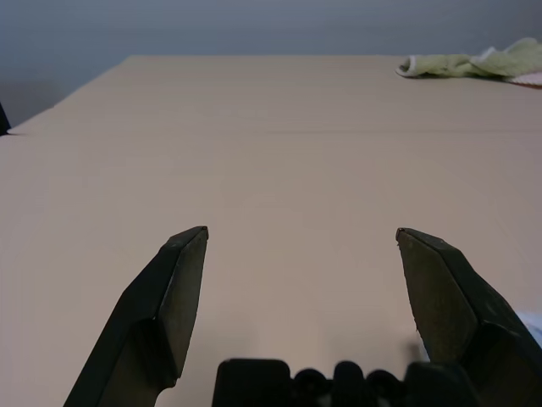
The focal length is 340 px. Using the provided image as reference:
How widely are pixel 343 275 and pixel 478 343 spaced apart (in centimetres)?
16.3

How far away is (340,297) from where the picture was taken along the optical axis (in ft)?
0.731

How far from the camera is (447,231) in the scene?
28.0cm

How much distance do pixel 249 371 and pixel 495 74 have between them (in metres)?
0.861

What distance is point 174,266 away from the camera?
0.289ft

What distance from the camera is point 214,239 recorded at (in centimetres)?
26.9

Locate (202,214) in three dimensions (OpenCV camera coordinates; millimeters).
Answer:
(-62, 8, 298)

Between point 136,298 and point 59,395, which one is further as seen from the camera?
point 59,395

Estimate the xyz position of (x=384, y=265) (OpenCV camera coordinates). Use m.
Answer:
(0.082, 0.044, 0.247)

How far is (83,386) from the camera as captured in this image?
0.187ft

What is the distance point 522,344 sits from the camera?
0.234ft

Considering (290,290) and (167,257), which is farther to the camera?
(290,290)

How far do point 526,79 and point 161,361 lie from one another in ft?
2.847

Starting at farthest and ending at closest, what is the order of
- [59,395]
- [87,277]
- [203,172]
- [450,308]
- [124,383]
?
[203,172] → [87,277] → [59,395] → [450,308] → [124,383]

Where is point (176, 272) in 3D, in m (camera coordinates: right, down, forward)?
(-0.025, 0.018, 0.088)

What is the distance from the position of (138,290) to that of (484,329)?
8.1 cm

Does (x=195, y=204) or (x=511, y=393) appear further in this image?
(x=195, y=204)

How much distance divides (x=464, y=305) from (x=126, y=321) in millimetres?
79

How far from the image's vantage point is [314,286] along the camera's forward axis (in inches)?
9.08

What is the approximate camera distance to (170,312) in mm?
79

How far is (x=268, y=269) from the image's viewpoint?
24.3 cm

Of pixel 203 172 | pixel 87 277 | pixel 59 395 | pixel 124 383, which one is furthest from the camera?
pixel 203 172

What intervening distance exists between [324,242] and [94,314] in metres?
0.169
